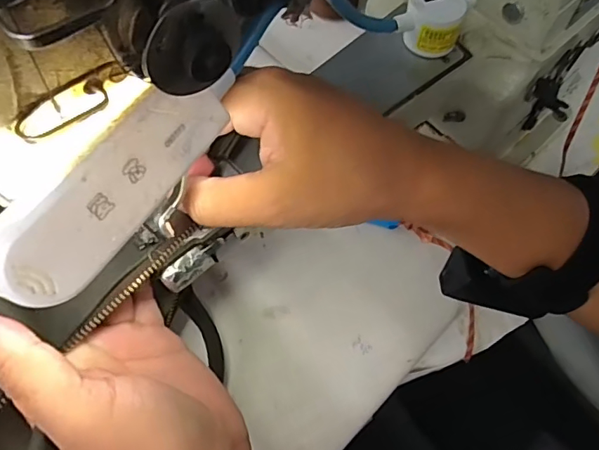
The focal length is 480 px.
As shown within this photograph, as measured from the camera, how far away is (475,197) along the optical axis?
0.226m

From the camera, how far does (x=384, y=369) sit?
1.171 feet

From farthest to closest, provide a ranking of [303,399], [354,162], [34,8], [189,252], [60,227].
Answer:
[303,399] → [189,252] → [354,162] → [60,227] → [34,8]

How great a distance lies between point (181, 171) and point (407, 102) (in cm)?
19.3

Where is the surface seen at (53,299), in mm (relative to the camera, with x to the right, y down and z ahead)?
(-60, 18, 133)

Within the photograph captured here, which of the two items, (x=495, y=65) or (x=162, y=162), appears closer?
(x=162, y=162)

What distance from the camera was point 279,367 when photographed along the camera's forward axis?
1.202 feet

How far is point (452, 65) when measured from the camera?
1.011 ft

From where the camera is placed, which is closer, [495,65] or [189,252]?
[189,252]

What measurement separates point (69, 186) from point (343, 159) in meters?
0.117

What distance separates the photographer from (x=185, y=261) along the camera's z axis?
0.871ft

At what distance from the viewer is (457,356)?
37.7cm

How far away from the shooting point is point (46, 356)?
0.214 meters

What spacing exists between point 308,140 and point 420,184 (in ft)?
0.185

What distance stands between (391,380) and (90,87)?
288 mm

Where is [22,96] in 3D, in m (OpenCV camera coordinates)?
(-0.066, -0.032, 0.131)

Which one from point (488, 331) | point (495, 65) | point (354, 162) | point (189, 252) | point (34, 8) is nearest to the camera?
point (34, 8)

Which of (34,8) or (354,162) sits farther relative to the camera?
(354,162)

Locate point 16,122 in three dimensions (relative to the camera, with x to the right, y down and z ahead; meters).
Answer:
(-0.070, -0.026, 0.135)

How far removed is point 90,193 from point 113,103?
2.7 centimetres

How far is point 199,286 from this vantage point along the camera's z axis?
39.5cm

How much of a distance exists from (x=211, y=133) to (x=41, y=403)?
5.09 inches

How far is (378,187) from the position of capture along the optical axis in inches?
8.70
